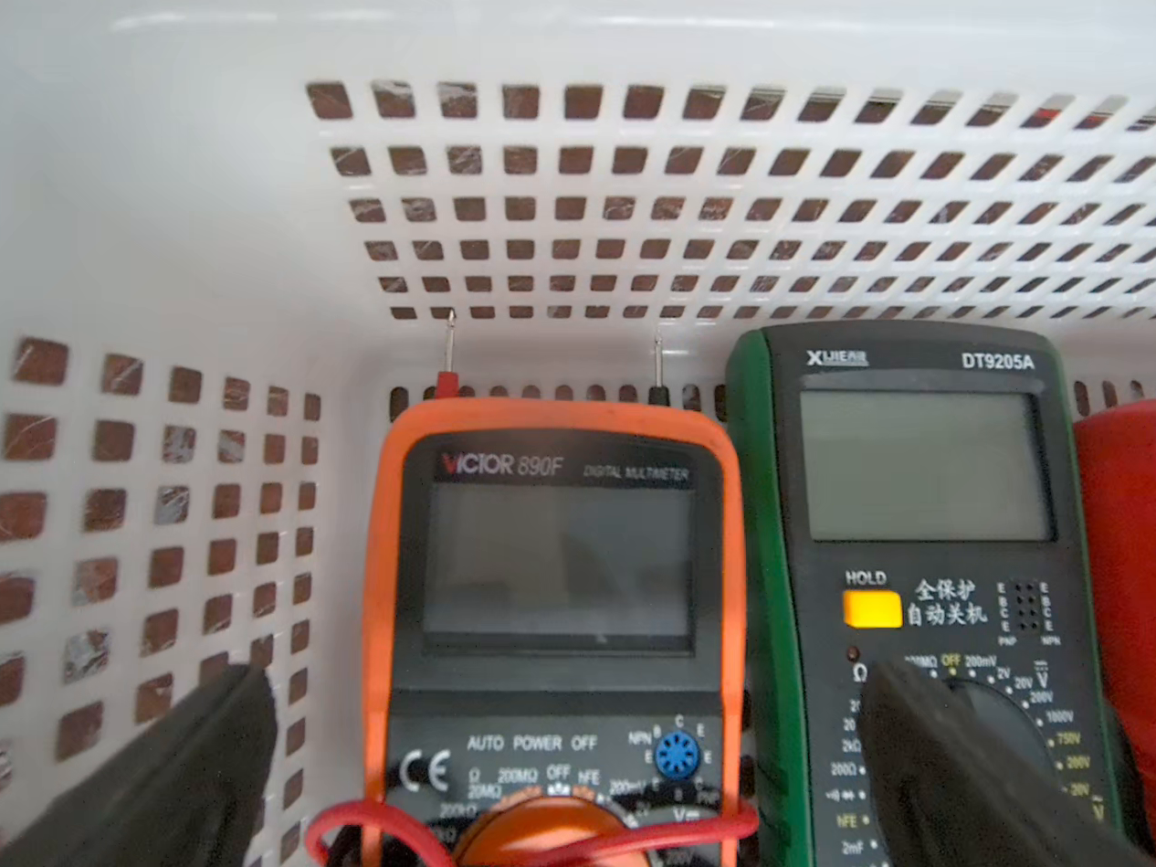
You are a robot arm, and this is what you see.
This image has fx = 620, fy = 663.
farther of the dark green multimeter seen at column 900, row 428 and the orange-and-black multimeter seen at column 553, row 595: The dark green multimeter.
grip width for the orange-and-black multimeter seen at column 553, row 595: 7.7cm.
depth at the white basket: 9.3cm.
